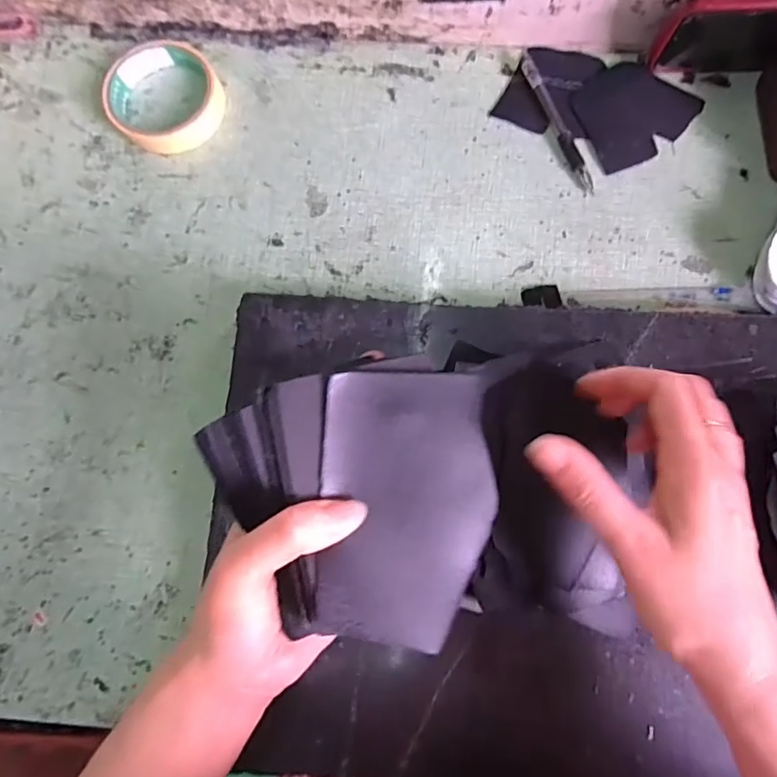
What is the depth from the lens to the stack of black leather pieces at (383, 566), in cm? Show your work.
Edges: (212, 479), (496, 479)
Real size across the line of sight ≈ 12.2 cm
Size in the image = 496 - 212 = 284 px
Focal length ≈ 540 px
Distance = focal length · real size / size in the image = 540 · 12.2 / 284 = 23.2 cm
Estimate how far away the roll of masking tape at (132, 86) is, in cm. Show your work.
Edges: (101, 97), (227, 97)
Real size across the line of sight ≈ 9.9 cm
Size in the image = 227 - 101 = 126 px
Distance = focal length · real size / size in the image = 540 · 9.9 / 126 = 42.4 cm
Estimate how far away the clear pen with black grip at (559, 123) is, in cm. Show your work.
Edges: (522, 51), (590, 194)
Real size across the line of sight ≈ 12.4 cm
Size in the image = √((590 - 522)² + (194 - 51)²) = 158 px
Distance = focal length · real size / size in the image = 540 · 12.4 / 158 = 42.4 cm
